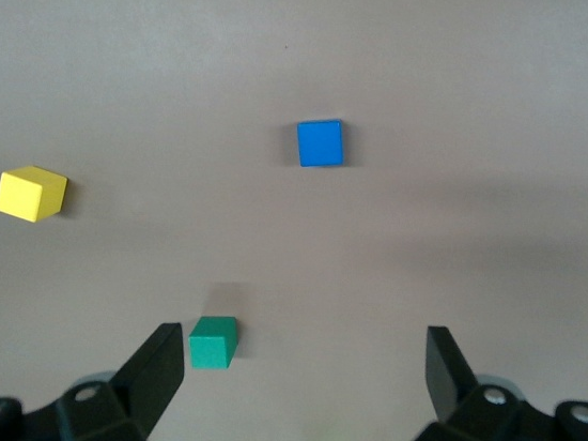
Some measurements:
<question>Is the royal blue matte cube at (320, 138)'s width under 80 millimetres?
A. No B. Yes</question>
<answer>B. Yes</answer>
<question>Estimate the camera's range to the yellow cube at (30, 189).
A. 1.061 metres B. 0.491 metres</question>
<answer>B. 0.491 metres</answer>
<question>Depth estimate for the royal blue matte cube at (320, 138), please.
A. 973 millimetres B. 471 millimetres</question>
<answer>B. 471 millimetres</answer>
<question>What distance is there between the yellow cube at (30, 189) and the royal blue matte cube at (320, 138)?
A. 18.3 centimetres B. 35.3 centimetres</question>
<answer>B. 35.3 centimetres</answer>
